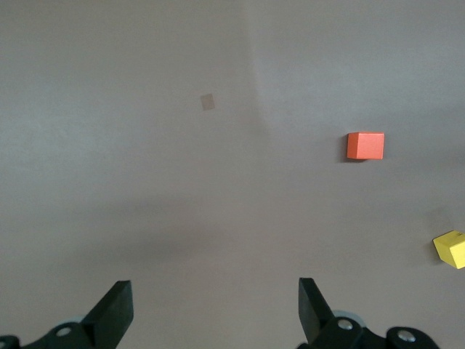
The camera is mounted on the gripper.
Horizontally, the orange block is offset from the gripper to the right.
The orange block lies at roughly 51.4 cm from the camera.
